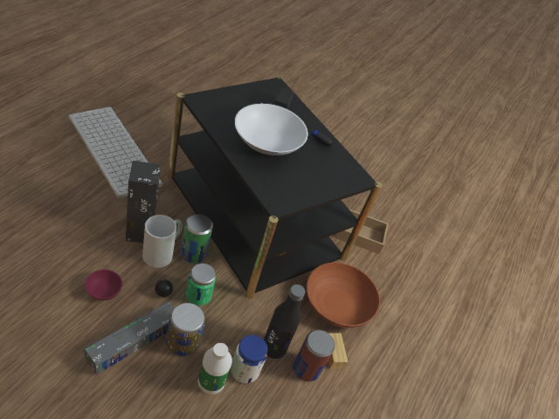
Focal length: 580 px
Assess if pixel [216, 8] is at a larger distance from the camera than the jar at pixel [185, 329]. yes
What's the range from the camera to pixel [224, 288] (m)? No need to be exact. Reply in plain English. Depth: 1.4 metres.
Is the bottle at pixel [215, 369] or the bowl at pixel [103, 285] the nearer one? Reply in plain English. That would be the bottle.
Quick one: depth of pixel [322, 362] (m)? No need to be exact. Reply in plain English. The camera is 1.2 metres from pixel [322, 362].
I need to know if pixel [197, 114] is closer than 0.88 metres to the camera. no
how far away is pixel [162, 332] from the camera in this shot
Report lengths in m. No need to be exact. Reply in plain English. Roughly 1.3 metres from the viewpoint.
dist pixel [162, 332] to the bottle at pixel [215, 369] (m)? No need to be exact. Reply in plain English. ~0.2 metres
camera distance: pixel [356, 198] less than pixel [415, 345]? no
